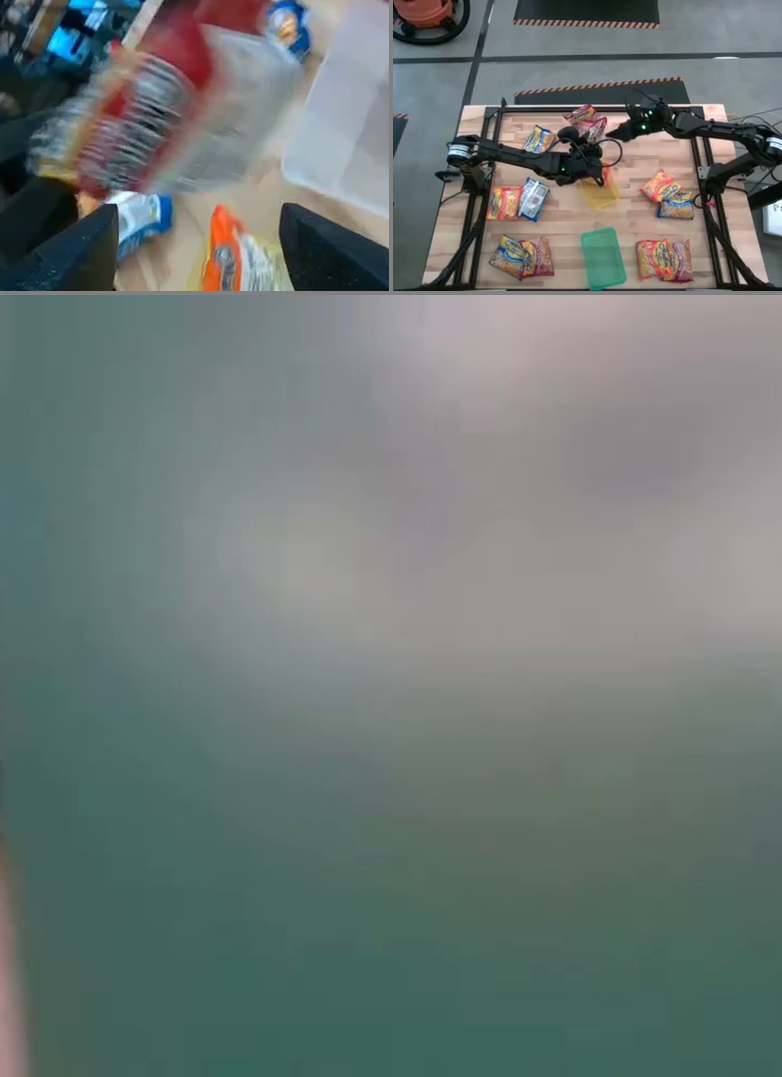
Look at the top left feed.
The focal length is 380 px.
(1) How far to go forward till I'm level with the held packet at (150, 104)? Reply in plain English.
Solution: The axial distance from the jaws to the held packet at (150, 104) is 0.015 m.
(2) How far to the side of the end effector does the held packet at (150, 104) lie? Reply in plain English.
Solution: The off-center distance of the held packet at (150, 104) from the gripper centerline is 0.017 m to the left.
